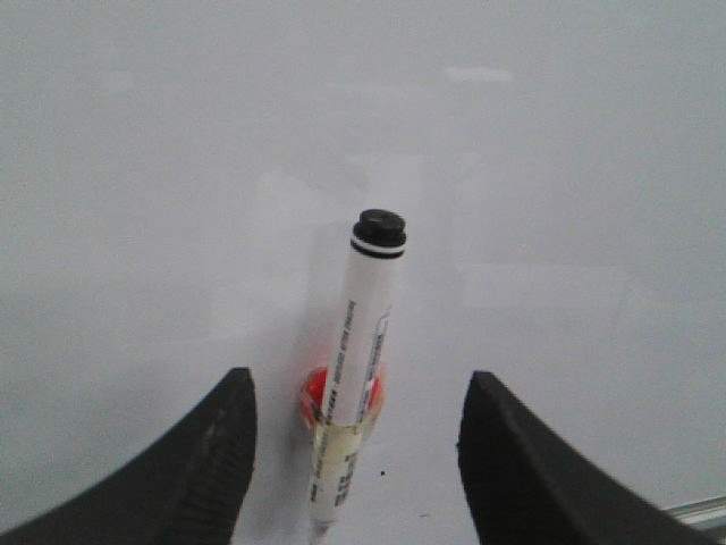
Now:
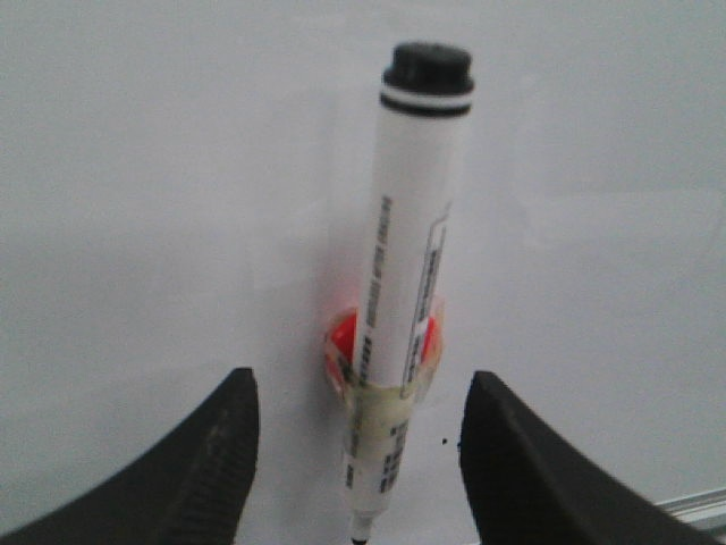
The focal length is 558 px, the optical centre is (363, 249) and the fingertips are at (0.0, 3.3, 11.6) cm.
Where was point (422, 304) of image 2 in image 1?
[371, 369]
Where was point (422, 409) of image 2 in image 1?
[367, 445]
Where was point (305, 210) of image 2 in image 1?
[294, 299]
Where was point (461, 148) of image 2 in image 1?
[398, 274]
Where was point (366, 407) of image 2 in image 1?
[330, 439]
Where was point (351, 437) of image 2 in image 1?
[317, 462]
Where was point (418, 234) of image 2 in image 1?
[370, 324]
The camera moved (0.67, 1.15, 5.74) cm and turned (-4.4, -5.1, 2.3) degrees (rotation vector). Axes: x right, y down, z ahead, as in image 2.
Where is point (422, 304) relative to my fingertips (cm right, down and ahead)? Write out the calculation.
In image 1: (371, 369)
Lens distortion: small
Without the rotation = (371, 369) rotated by (4.4, 5.1, -2.3) degrees = (424, 324)
Parallax in y = 324 − 304 = 20 px
Pixels from centre = 324 − 249 = 75 px
Depth = (focal length × move down − pixels from centre × move ahead) ÷ parallax = (558 × 1.15 − 75 × 5.74) ÷ 20 = (641.7 − 430.5) ÷ 20 = 211.2 ÷ 20 = 10.6 cm
Right of the camera = (x − centre x) × depth ÷ focal length = (422 − 363) × 10.6 ÷ 558 = 1.1 cm
Down from the camera = (y − centre y) × depth ÷ focal length = (304 − 249) × 10.6 ÷ 558 = 1.0 cm
From the fingertips = (right, down, depth) − fingertips = (1.1, 1.0, 10.6) − (0.0, 3.3, 11.6) = (1.1, -2.3, -1.0) cm
Would closing now pinch that exact spot? no
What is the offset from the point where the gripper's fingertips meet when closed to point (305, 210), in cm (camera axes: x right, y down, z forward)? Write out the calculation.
In image 1: (294, 299)
Lens distortion: small
Without the rotation = (294, 299) rotated by (4.4, 5.1, -2.3) degrees = (345, 258)
Parallax in y = 258 − 210 = 48 px
Pixels from centre = 258 − 249 = 9 px
Depth = (focal length × move down − pixels from centre × move ahead) ÷ parallax = (558 × 1.15 − 9 × 5.74) ÷ 48 = (641.7 − 51.66) ÷ 48 = 590.04 ÷ 48 = 12.3 cm
Right of the camera = (x − centre x) × depth ÷ focal length = (305 − 363) × 12.3 ÷ 558 = -1.3 cm
Down from the camera = (y − centre y) × depth ÷ focal length = (210 − 249) × 12.3 ÷ 558 = -0.9 cm
From the fingertips = (right, down, depth) − fingertips = (-1.3, -0.9, 12.3) − (0.0, 3.3, 11.6) = (-1.3, -4.2, 0.7) cm
Would closing now pinch that exact spot? no
